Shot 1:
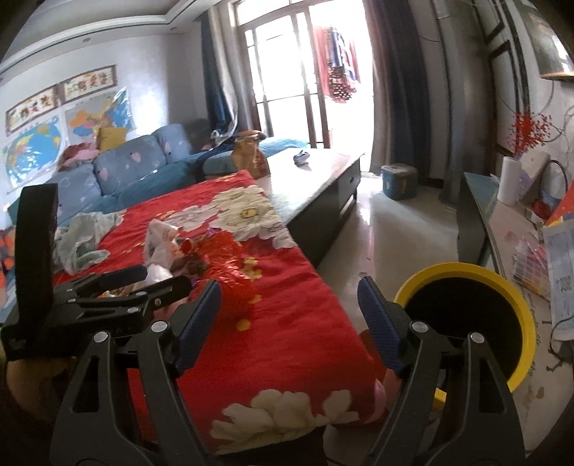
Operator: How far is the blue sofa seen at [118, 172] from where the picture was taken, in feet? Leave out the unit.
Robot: 6.5
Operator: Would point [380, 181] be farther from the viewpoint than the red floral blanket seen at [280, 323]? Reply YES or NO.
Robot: YES
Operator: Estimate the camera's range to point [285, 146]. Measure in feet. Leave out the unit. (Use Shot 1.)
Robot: 6.8
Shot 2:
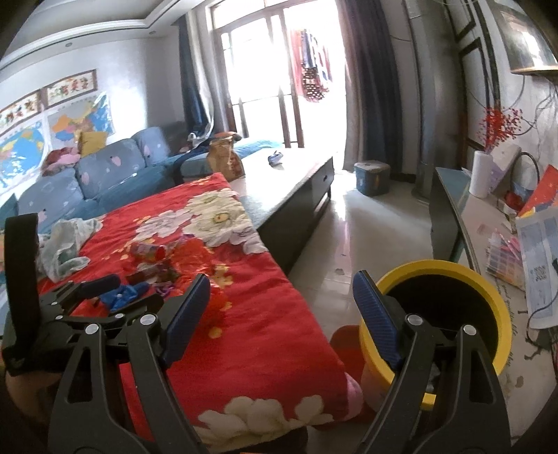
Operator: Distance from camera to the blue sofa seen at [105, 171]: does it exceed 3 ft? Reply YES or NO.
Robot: YES
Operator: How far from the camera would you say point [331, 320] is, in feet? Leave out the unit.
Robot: 2.7
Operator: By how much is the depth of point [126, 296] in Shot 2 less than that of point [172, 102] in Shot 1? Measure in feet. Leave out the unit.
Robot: 7.9
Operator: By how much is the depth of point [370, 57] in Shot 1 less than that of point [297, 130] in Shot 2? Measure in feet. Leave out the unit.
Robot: 3.3
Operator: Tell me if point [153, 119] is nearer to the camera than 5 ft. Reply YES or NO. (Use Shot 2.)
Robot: NO
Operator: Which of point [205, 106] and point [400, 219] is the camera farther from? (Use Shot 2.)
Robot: point [205, 106]
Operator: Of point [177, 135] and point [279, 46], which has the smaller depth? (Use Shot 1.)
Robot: point [279, 46]
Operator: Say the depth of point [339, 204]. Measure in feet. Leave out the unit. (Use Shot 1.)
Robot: 4.2
